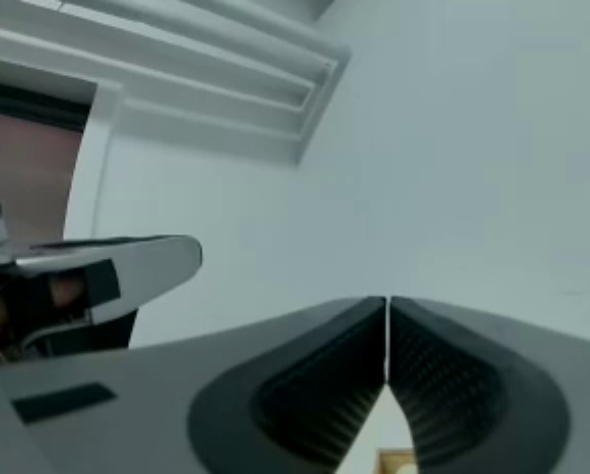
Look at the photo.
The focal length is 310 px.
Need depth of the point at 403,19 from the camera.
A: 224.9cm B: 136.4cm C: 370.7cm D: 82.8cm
D
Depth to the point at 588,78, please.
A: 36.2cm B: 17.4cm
A
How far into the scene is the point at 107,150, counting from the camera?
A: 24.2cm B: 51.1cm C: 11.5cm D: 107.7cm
D
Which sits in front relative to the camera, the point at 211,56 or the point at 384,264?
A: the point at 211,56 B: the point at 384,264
B
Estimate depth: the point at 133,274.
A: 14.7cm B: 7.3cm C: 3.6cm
A
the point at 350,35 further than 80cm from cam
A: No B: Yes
B
